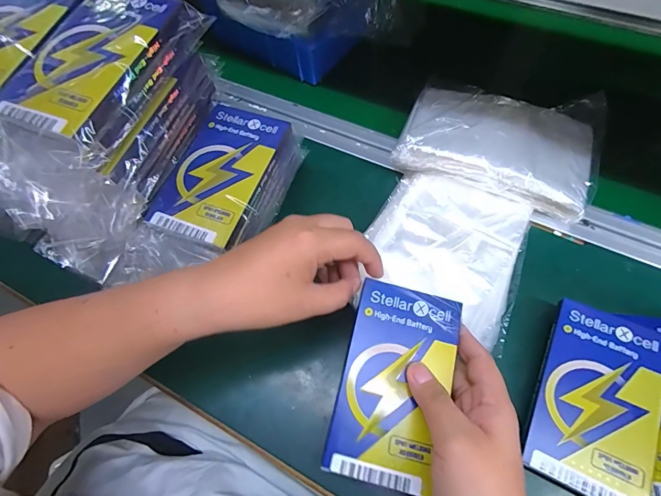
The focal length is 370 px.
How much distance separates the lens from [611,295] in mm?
336

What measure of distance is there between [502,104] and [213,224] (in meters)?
0.318

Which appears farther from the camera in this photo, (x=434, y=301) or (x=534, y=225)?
(x=534, y=225)

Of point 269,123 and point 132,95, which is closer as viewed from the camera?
point 132,95

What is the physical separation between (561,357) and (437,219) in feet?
0.497

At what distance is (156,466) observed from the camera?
34.2 cm

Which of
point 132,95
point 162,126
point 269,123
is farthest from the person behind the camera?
point 269,123

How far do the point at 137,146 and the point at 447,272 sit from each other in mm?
275

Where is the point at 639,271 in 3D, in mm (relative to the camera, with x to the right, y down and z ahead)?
(286, 22, 343)

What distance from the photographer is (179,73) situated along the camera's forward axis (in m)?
0.297

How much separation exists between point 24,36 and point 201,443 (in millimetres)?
385

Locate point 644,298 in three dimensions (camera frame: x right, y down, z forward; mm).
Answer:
(282, 45, 332)

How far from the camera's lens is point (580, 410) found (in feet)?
0.889

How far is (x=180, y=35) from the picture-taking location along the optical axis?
0.283 m

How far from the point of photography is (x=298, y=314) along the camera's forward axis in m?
0.254

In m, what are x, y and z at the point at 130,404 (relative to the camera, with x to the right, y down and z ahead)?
(-0.239, 0.187, 0.444)

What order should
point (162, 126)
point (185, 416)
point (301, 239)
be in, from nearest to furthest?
1. point (301, 239)
2. point (162, 126)
3. point (185, 416)

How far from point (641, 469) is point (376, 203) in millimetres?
286

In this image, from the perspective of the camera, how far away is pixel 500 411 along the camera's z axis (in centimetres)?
22.4

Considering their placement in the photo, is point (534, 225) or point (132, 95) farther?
point (534, 225)

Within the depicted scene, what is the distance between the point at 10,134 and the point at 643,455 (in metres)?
0.488

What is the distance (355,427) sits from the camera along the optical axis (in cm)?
25.2

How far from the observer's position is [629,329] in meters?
0.290
